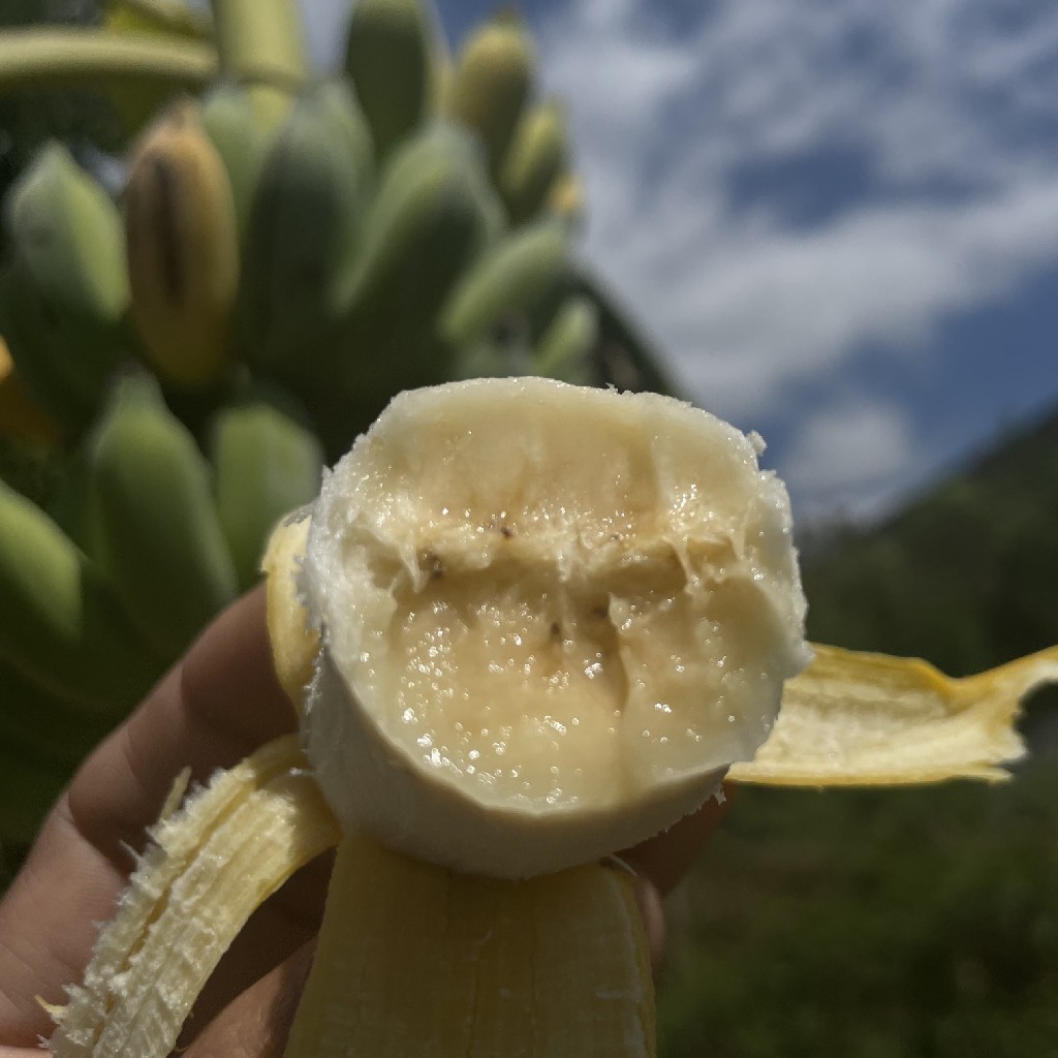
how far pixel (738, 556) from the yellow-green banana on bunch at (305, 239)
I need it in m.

Approx. 0.263 meters.

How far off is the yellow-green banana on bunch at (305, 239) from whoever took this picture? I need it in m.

Approx. 0.493 meters.

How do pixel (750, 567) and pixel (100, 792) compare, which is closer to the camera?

Pixel (750, 567).

